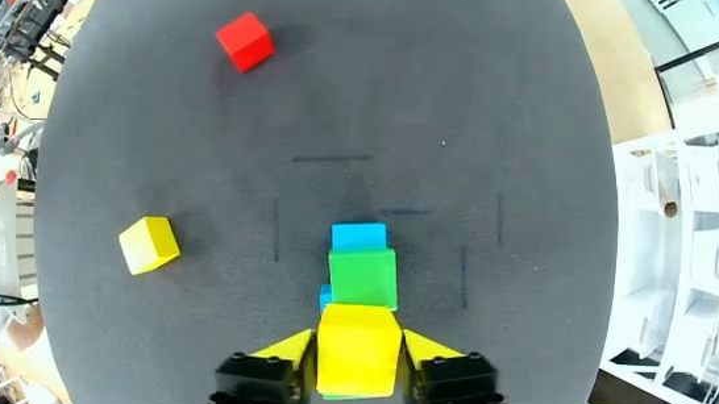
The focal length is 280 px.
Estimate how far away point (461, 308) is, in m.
0.19
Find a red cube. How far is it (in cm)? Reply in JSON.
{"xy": [245, 38], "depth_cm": 14.1}
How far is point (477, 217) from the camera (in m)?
0.19
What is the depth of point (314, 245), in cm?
17.9
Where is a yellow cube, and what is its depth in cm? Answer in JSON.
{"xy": [149, 242], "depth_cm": 13.7}
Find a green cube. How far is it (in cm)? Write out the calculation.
Pixel: (362, 274)
Opposite edges: (331, 278), (395, 278)
Size in the image = 395 - 331 = 64 px
Actual size: about 2.9 cm
Distance = focal length * actual size / size in the image = 280 * 2.9 / 64 = 12.7 cm
